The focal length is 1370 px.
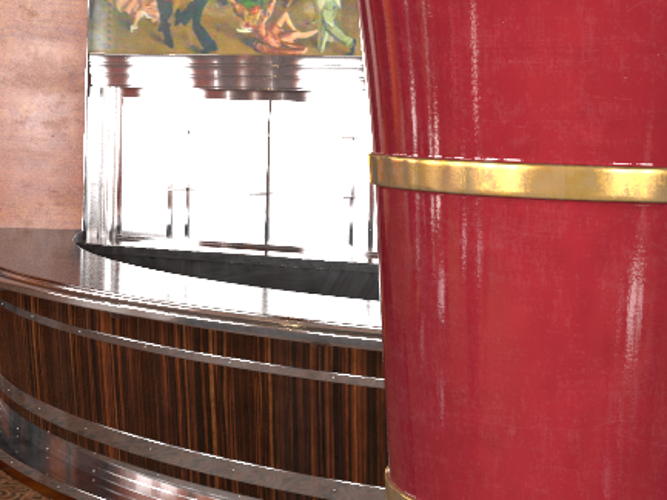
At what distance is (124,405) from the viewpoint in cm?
624

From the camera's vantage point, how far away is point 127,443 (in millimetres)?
6258

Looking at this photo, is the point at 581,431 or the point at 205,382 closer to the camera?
the point at 581,431

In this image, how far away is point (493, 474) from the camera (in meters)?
0.88

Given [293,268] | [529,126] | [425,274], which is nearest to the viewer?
[529,126]

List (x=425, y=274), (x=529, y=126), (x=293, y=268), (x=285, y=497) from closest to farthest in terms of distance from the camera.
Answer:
(x=529, y=126) → (x=425, y=274) → (x=285, y=497) → (x=293, y=268)

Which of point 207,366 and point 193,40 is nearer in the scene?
point 207,366

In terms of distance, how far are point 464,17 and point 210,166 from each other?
8210 mm

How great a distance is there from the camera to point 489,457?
876 mm

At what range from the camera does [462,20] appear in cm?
84

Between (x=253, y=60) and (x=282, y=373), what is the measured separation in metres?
3.39

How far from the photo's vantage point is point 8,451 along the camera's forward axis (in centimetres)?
690

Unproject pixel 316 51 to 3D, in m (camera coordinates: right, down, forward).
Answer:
(-0.11, -1.24, 8.50)

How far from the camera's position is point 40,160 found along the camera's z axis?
8.95m

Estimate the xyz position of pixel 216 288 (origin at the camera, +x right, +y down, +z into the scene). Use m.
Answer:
(-0.54, 0.18, 6.25)

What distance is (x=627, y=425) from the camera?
2.81 ft

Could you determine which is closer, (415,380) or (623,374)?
(623,374)

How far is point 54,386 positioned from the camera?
21.9 feet

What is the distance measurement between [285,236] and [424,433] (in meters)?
7.98

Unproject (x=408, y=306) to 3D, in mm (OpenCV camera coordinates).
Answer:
(49, 37, 909)

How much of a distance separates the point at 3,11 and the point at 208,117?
1.54 meters

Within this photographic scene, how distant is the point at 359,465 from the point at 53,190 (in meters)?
4.12

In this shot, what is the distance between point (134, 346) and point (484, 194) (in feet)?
17.6
